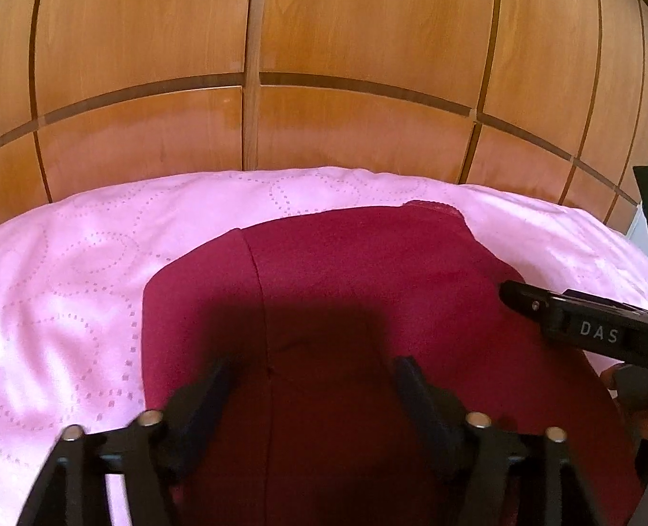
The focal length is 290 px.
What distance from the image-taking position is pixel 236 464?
0.256ft

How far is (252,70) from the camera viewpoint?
13.26 inches

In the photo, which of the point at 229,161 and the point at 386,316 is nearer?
the point at 386,316

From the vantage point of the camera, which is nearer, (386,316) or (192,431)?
(192,431)

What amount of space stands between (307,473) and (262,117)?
0.420 meters

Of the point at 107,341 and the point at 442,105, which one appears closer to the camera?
the point at 107,341

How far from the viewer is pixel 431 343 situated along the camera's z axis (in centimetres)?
13.7

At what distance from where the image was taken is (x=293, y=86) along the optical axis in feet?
1.185

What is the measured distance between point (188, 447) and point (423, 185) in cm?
39.3

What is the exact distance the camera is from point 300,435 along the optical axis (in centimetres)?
9.3

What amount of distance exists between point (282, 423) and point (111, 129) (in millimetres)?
466

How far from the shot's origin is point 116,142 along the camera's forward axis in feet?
1.106

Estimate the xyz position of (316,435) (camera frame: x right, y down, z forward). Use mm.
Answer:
(-2, 62, 93)

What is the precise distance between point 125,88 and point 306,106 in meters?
0.277

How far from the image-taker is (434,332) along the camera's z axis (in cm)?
14.1

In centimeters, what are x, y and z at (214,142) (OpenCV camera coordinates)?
(-15.8, -18.0, 38.4)

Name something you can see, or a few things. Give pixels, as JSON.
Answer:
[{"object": "dark red garment", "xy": [360, 302]}]

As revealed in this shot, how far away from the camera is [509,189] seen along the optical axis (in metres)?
0.531
